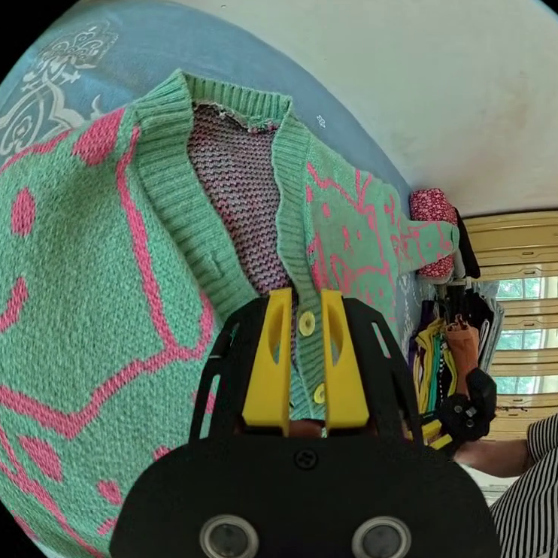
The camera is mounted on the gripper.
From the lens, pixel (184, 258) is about 127 millimeters away.
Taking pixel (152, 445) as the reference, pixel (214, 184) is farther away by 63 millimeters.
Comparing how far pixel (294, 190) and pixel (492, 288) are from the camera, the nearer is pixel (294, 190).
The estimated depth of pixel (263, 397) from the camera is 66 millimeters.
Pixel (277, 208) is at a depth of 199 millimeters.
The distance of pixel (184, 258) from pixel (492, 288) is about 1769 millimeters.
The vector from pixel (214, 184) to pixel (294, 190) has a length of 86 millimeters.
